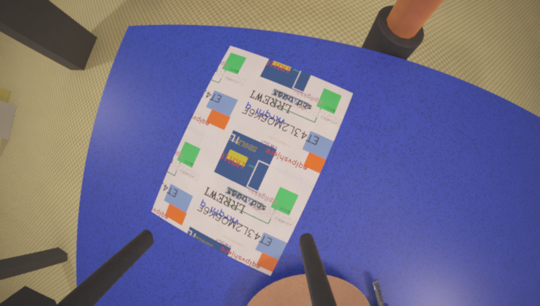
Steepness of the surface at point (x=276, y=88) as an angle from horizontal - 0 deg
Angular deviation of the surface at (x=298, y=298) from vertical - 90 deg
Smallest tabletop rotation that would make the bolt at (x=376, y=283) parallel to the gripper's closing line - 73 deg
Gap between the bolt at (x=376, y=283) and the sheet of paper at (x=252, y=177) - 14 centimeters
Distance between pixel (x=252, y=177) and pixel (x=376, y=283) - 24 centimeters
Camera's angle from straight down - 8 deg
